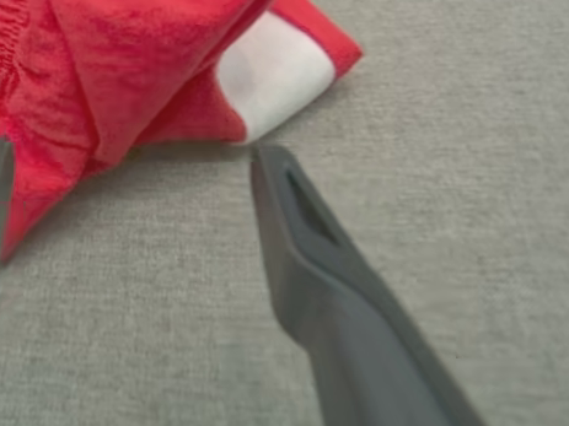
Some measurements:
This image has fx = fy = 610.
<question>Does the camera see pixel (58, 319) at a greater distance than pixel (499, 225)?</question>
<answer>No</answer>
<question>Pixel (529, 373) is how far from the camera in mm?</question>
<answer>Roughly 152 millimeters.</answer>
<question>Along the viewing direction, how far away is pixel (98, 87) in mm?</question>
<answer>I'd say 141 millimeters.</answer>
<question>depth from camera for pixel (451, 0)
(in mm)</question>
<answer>240 millimeters, roughly.</answer>
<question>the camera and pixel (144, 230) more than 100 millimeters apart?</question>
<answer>Yes</answer>
